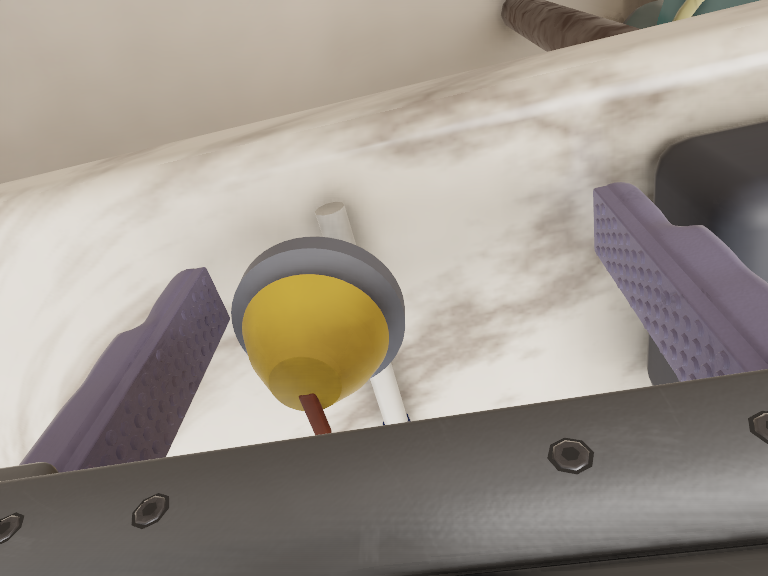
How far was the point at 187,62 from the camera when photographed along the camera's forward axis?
865 millimetres

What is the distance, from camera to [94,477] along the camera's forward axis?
72 mm

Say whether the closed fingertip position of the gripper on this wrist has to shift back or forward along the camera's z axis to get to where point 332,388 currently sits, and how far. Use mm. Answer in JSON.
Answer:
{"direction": "back", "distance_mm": 39}

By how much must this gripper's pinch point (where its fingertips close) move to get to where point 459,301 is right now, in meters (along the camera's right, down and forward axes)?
(0.024, 0.014, 0.042)

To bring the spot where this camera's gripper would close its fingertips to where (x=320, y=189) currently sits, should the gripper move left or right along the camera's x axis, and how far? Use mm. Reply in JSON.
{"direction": "left", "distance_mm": 24}

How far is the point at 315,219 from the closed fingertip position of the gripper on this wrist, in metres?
0.040

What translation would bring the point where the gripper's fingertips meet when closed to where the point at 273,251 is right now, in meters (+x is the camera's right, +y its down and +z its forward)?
(-0.030, 0.000, -0.028)

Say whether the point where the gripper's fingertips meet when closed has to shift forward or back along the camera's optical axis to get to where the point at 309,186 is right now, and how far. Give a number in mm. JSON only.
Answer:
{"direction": "forward", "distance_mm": 19}

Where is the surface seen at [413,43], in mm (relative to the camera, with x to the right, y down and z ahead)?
(47, -393, 841)

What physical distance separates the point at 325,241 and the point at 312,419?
4.1 centimetres

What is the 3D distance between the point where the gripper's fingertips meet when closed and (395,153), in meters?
0.036

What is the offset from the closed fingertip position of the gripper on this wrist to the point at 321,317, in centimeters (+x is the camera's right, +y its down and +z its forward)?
(-1.7, 1.5, -3.9)

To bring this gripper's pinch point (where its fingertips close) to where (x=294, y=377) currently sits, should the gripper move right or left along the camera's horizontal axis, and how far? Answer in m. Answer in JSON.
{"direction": "left", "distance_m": 0.023}

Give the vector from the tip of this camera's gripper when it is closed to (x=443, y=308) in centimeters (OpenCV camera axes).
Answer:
(1.9, 1.6, 4.4)

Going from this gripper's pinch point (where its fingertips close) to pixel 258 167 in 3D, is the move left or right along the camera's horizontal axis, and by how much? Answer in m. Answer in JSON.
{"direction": "left", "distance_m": 0.044}

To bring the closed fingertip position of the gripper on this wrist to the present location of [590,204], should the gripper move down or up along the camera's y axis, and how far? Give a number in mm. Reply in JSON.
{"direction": "up", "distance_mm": 19}

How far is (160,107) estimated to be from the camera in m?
0.905

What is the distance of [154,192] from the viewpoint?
17.5cm

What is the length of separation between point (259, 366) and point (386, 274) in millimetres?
37

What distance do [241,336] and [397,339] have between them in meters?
0.040
